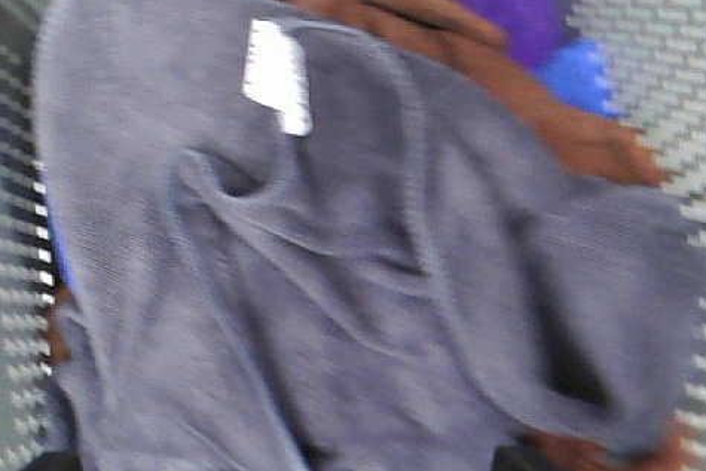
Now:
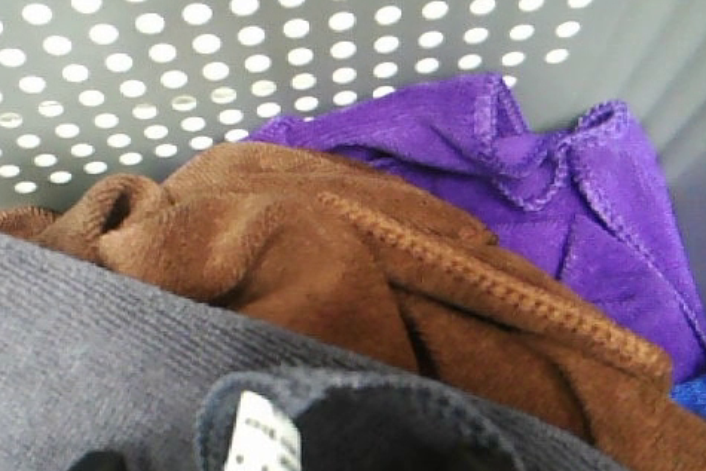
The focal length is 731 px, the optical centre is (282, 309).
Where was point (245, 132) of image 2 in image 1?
out of view
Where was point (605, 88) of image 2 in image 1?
out of view
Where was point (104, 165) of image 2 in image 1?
out of view
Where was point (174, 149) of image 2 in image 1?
out of view
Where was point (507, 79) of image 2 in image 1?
out of view
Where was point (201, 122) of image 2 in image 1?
out of view
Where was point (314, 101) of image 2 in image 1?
out of view
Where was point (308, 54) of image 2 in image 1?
out of view
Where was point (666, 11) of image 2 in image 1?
out of view
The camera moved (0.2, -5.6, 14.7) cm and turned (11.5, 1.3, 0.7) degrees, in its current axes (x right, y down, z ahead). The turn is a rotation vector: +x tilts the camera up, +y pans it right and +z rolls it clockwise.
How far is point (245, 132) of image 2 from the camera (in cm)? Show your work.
Match in image 1: out of view, so can't triangulate
Depth by eye: about 18.8 cm
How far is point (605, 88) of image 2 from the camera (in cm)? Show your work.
Match in image 1: out of view, so can't triangulate
Depth by eye: about 18.6 cm
